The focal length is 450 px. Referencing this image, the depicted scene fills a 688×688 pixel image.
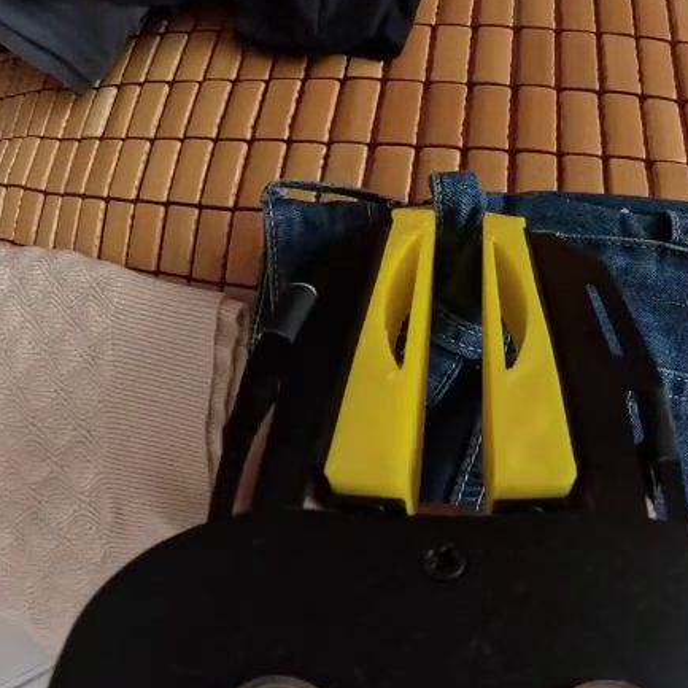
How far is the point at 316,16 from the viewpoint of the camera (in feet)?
0.721

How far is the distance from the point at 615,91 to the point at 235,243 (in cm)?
24.1

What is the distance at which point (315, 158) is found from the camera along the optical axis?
244 millimetres

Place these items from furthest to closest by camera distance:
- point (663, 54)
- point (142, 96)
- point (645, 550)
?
point (142, 96), point (663, 54), point (645, 550)

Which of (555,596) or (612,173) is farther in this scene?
(612,173)

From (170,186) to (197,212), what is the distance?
0.030 metres

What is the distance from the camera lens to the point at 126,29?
9.26 inches

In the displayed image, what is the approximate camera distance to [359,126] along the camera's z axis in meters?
0.237

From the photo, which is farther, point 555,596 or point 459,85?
point 459,85

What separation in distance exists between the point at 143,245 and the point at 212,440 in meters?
0.128

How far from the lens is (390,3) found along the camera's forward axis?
0.216 m

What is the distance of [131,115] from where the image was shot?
0.938 feet

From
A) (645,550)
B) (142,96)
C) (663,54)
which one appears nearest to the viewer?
(645,550)

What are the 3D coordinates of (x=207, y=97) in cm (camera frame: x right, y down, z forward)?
(-10.0, -15.5, 26.7)

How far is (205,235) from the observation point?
0.265m

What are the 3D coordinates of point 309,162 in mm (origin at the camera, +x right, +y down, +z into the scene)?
(-23, -101, 245)

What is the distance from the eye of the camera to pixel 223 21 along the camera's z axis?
0.265 meters

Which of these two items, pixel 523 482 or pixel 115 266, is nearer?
pixel 523 482

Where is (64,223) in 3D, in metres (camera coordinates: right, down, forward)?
(-0.212, -0.072, 0.301)

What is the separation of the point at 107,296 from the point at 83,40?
16.9 cm

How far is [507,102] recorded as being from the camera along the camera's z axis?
8.32 inches

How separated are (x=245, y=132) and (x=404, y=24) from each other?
120 mm

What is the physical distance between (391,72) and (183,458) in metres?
0.254
